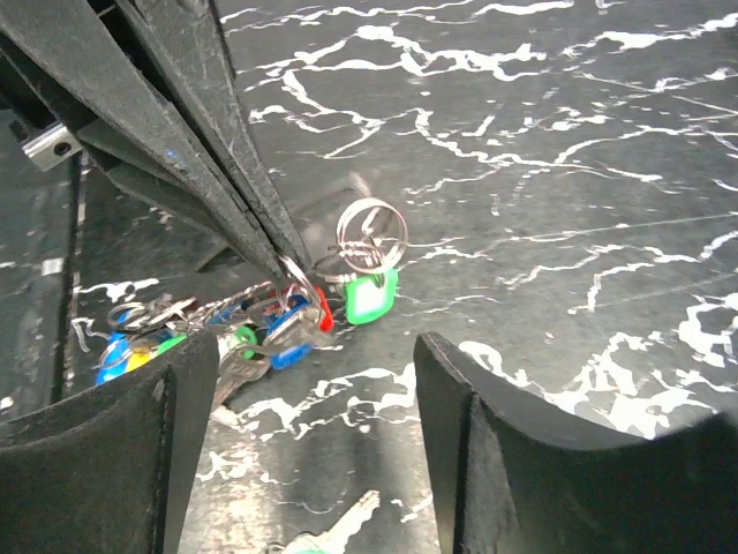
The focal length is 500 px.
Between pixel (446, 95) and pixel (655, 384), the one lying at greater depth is pixel (446, 95).
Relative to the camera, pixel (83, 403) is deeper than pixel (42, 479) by 0.02 metres.
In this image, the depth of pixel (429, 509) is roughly 0.22 metres.
